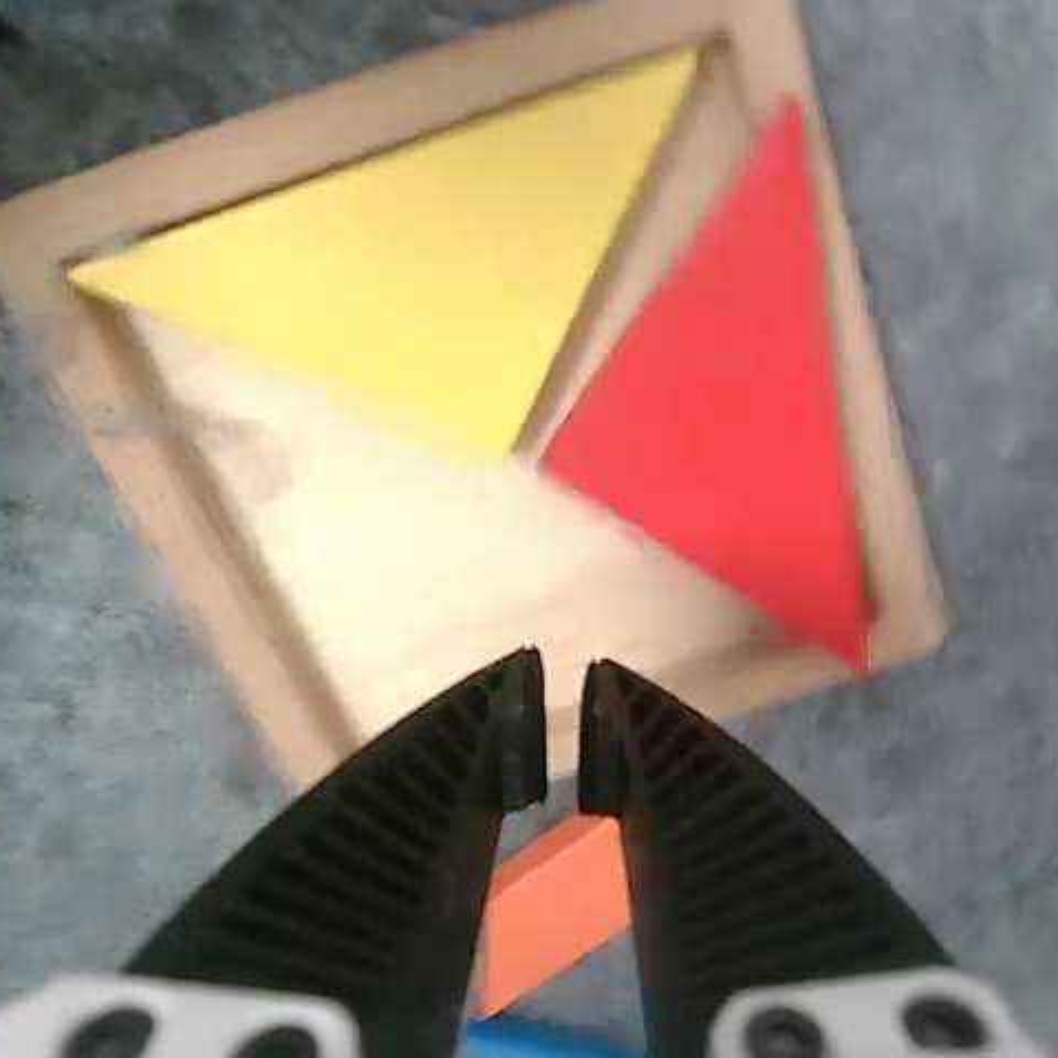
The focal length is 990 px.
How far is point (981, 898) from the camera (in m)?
0.22
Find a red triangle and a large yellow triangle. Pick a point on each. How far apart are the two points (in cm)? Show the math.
Red triangle: at (704, 435), depth ≈ 16.4 cm
Large yellow triangle: at (411, 281), depth ≈ 15.2 cm
Gap across the image ≈ 5.1 cm
Depth gap = 16.4 − 15.2 = 1.2 cm
Distance = √(gap across the image² + depth gap²) = √(5.1² + 1.2²) = 5.2 cm
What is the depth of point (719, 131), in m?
0.16
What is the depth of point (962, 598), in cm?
19.4
